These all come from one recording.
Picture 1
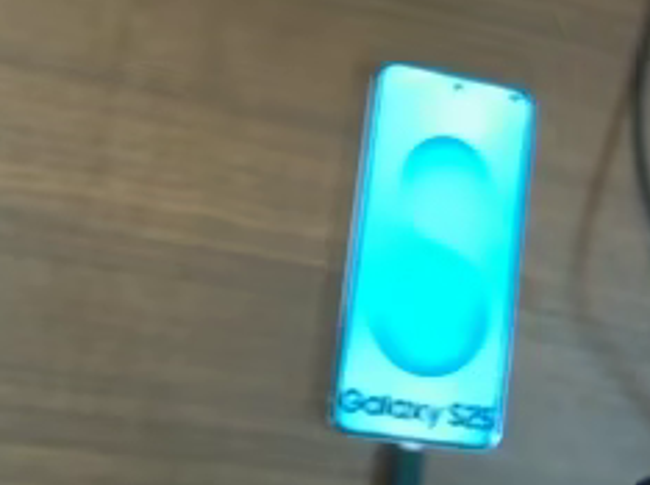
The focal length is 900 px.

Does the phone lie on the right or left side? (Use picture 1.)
right

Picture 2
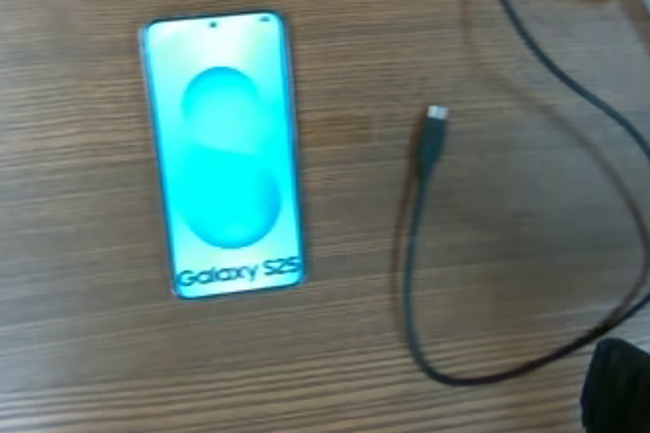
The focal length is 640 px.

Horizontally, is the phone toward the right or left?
left

